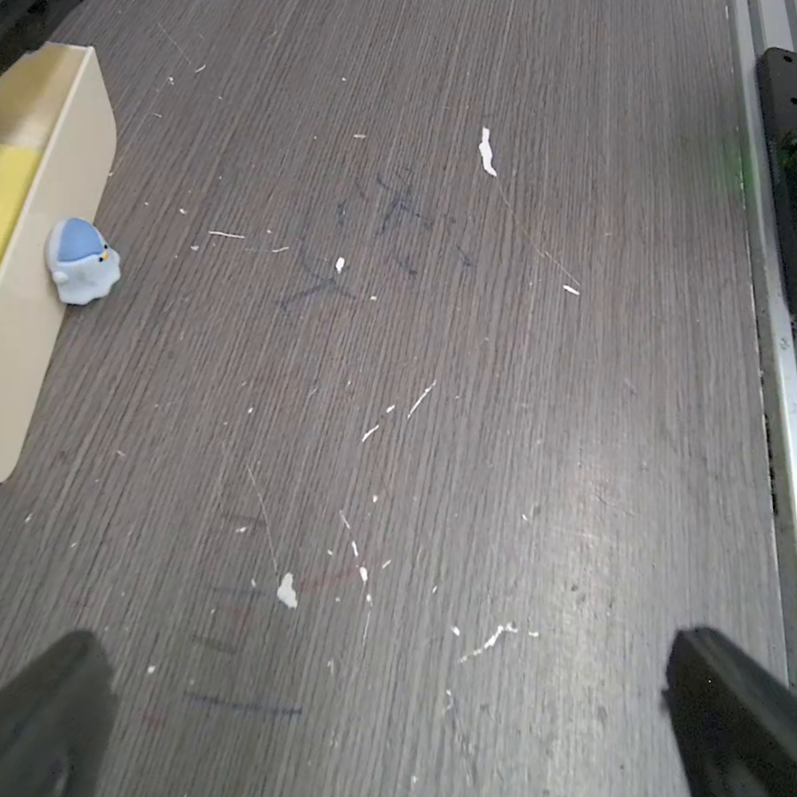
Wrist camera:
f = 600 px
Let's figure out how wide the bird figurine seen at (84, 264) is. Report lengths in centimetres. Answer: Around 2.5 cm.
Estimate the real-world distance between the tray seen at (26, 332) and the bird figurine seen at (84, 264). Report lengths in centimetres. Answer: Around 3.2 cm.
